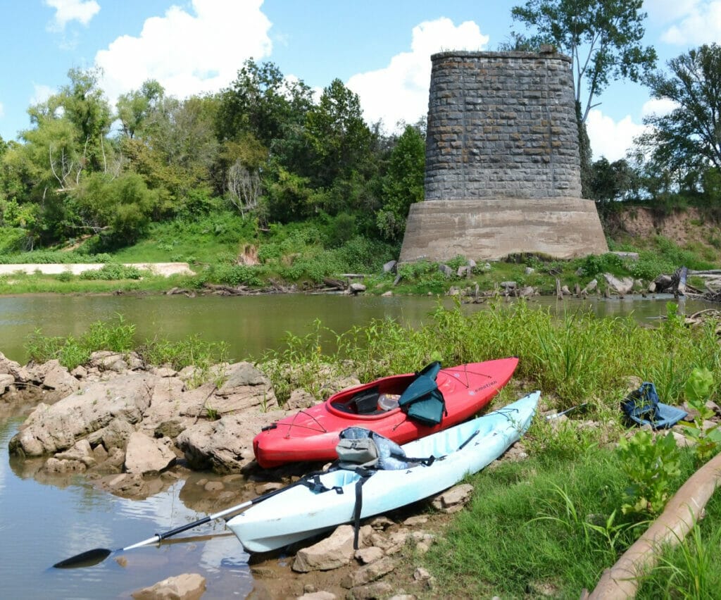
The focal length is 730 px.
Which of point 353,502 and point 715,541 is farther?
point 353,502

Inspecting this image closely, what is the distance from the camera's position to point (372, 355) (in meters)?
8.50

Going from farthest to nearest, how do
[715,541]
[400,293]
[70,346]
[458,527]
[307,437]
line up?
1. [400,293]
2. [70,346]
3. [307,437]
4. [458,527]
5. [715,541]

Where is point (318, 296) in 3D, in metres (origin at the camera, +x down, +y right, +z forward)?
(-0.10, -1.12, 19.44)

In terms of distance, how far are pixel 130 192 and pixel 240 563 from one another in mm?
26184

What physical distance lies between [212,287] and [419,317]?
9302mm

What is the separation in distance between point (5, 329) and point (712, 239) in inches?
894

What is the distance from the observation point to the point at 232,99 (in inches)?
1286

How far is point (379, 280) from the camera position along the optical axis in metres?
19.7

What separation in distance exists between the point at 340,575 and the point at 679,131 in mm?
27256

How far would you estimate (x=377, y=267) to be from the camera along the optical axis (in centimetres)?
2225

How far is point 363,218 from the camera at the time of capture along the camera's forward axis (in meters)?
26.2

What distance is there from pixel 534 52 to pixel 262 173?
14704mm

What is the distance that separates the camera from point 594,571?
350cm

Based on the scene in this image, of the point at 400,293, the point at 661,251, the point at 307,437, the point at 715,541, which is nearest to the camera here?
the point at 715,541

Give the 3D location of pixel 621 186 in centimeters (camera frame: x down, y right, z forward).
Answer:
(-407, 941, 2623)

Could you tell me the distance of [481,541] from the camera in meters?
4.02

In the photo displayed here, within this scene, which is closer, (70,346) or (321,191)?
(70,346)

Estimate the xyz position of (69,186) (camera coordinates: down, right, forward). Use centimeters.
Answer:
(-496, -1278, 3195)

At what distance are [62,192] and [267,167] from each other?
9439 millimetres

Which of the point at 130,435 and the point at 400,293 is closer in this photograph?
the point at 130,435

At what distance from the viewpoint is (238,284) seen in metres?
21.7

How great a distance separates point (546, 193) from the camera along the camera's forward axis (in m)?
19.6
